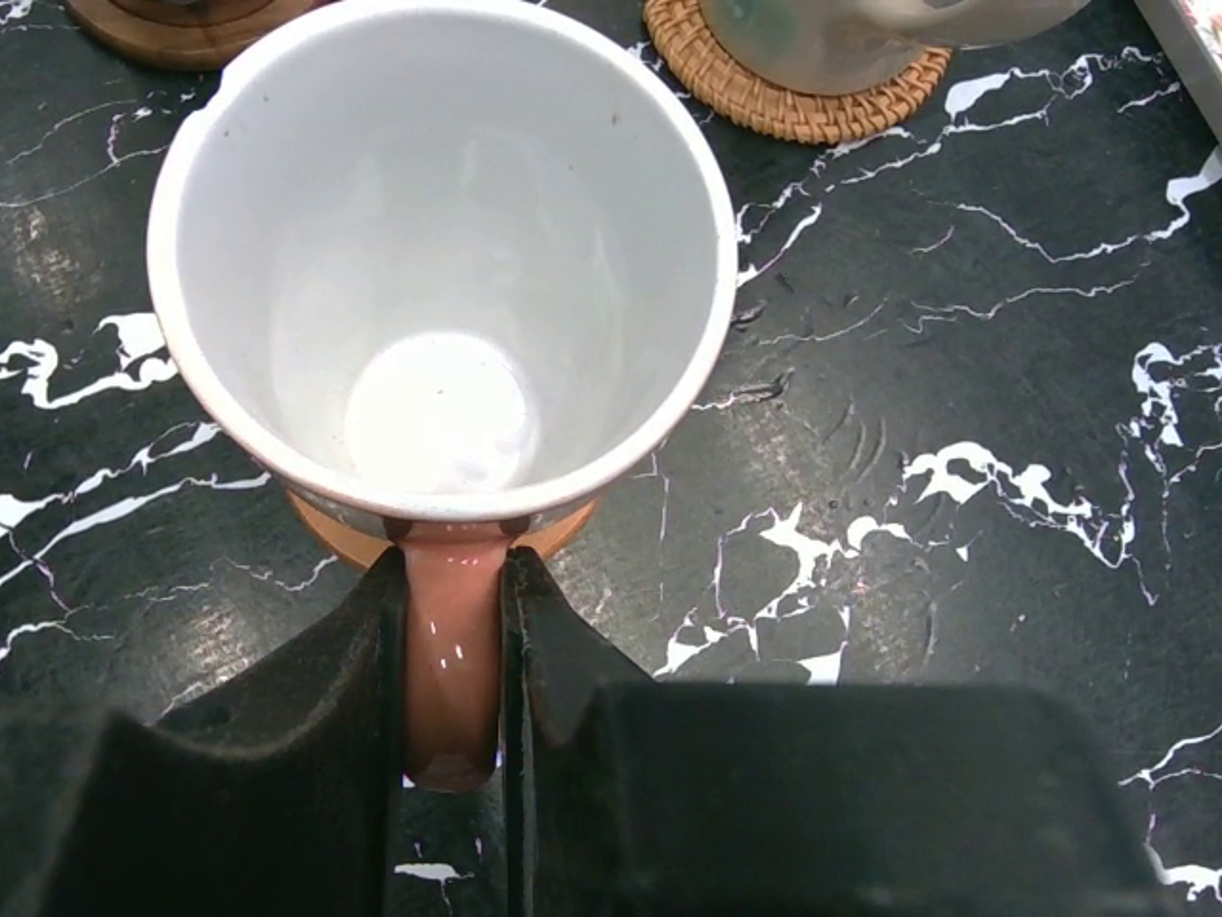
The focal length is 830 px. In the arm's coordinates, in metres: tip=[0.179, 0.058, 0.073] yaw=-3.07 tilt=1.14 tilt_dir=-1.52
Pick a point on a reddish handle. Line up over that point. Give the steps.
Reddish handle: pixel (453, 650)
Where the gripper would land: (456, 565)
Offset right in the picture ≈ 0.000 m
Offset up in the picture ≈ -0.016 m
Picture right, in the arm's axes = (cos(yaw), sin(yaw)) = (cos(-3.07), sin(-3.07)) = (-0.997, -0.072)
Picture up, in the arm's axes = (-sin(yaw), cos(yaw)) = (0.072, -0.997)
Move = offset right × picture right + offset up × picture up = 0.000 × (-0.997, -0.072) + (-0.016) × (0.072, -0.997) = (-0.001, 0.016) m
Target = tip + move = (0.179, 0.058) + (-0.001, 0.016) = (0.178, 0.074) m
Length of the move = √((-0.001)² + 0.016²) = 0.016 m
Lined up to begin with (within 0.02 m)? 0.016 < 0.02, so yes
